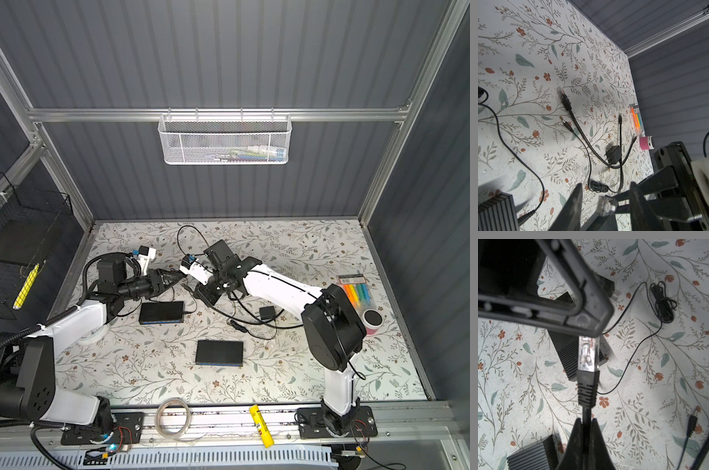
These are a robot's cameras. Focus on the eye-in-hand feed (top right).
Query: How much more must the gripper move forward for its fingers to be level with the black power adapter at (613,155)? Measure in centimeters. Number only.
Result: 22.2
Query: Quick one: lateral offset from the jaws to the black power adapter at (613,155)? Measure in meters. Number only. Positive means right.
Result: +0.026
